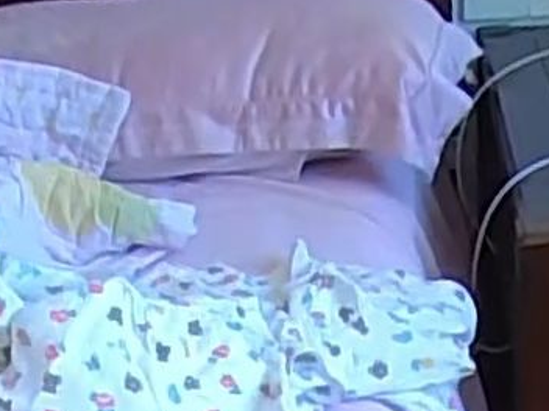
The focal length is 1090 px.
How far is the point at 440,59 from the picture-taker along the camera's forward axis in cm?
107.9

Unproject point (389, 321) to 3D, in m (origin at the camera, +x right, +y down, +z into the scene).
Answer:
(0.080, 0.082, 0.767)

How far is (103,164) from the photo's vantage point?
112.7 centimetres

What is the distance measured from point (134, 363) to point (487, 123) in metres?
0.774

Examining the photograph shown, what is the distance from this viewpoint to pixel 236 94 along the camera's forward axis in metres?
1.098

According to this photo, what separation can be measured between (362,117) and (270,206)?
12.3 centimetres

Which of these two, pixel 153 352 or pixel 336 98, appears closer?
pixel 153 352

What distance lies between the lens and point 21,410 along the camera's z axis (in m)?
0.627

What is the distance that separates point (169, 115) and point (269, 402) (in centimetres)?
51.5

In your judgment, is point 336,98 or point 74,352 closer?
point 74,352

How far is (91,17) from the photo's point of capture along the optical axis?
128.0 centimetres

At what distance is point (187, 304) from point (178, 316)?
15 millimetres

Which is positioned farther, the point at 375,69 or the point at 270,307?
the point at 375,69

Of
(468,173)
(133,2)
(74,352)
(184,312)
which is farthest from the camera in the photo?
(468,173)

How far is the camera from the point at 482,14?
4.602ft

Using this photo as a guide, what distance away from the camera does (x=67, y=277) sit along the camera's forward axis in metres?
0.758

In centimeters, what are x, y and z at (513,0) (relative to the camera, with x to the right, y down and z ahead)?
(29.0, -24.9, 136.6)

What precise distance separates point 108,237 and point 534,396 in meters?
0.397

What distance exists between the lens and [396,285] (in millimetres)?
827

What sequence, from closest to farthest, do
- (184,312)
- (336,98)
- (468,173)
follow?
1. (184,312)
2. (336,98)
3. (468,173)

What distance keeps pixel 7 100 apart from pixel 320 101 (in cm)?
33.0

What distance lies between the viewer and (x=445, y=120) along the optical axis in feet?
3.398

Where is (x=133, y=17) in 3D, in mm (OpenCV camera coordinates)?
(-162, -215, 1252)
